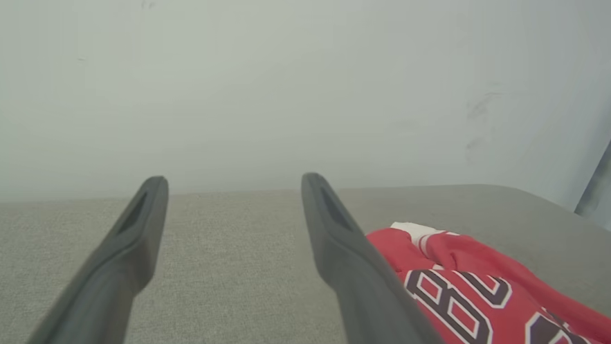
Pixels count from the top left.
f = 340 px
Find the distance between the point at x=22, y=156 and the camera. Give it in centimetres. Around 50.7 cm.
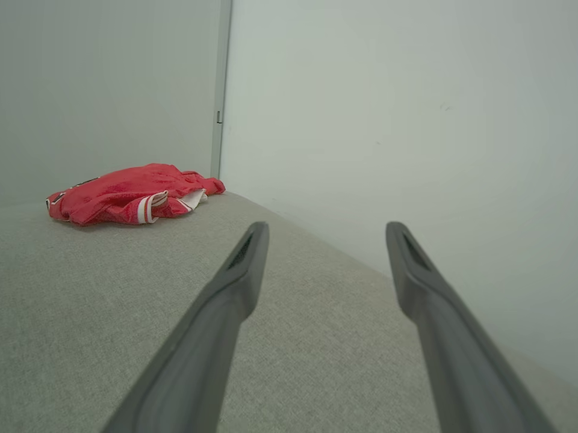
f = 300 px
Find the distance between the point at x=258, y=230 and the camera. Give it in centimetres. Around 10.5 cm.
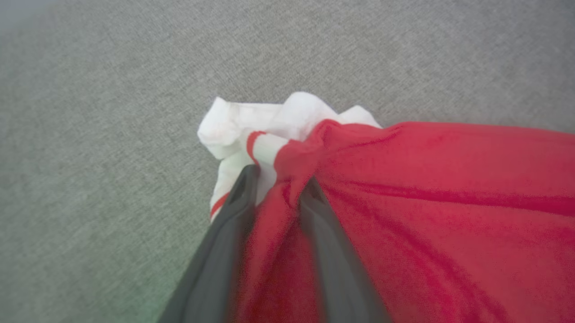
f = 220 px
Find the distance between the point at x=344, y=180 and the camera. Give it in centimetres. Around 9.5 cm.
